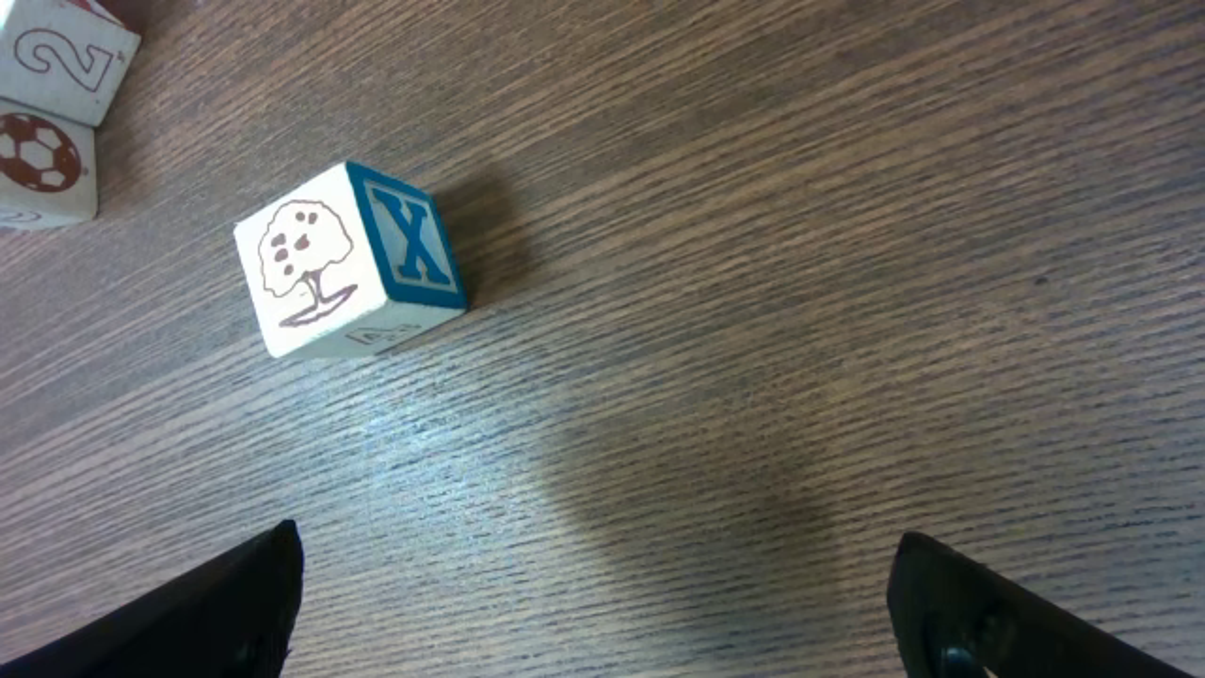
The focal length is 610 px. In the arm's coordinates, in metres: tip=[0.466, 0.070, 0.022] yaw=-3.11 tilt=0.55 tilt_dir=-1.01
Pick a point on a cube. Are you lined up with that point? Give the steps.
Cube: pixel (345, 253)
Where the gripper would land: (645, 511)
Offset right in the picture ~ -0.050 m
Offset up in the picture ~ 0.052 m
Picture right, in the arm's axes = (cos(yaw), sin(yaw)) = (cos(-3.11), sin(-3.11)) = (-1.000, -0.032)
Picture up, in the arm's axes = (-sin(yaw), cos(yaw)) = (0.032, -1.000)
Move = offset right * picture right + offset up * picture up = -0.050 * (-1.000, -0.032) + 0.052 * (0.032, -1.000) = (0.052, -0.050) m
New position = tip + move = (0.466, 0.070) + (0.052, -0.050) = (0.518, 0.020) m
Distance to move = sqrt(0.052**2 + (-0.050)**2) = 0.072 m
Lined up (within 0.02 m)? 0.072 >= 0.02, so no
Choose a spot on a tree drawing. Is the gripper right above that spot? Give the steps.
Tree drawing: pixel (304, 243)
Where the gripper would land: (645, 511)
Offset right in the picture ~ -0.060 m
Offset up in the picture ~ 0.054 m
Picture right, in the arm's axes = (cos(yaw), sin(yaw)) = (cos(-3.11), sin(-3.11)) = (-1.000, -0.032)
Picture up, in the arm's axes = (-sin(yaw), cos(yaw)) = (0.032, -1.000)
Move = offset right * picture right + offset up * picture up = -0.060 * (-1.000, -0.032) + 0.054 * (0.032, -1.000) = (0.062, -0.052) m
New position = tip + move = (0.466, 0.070) + (0.062, -0.052) = (0.528, 0.018) m
Distance to move = sqrt(0.062**2 + (-0.052)**2) = 0.081 m
Lined up (within 0.02 m)? 0.081 >= 0.02, so no
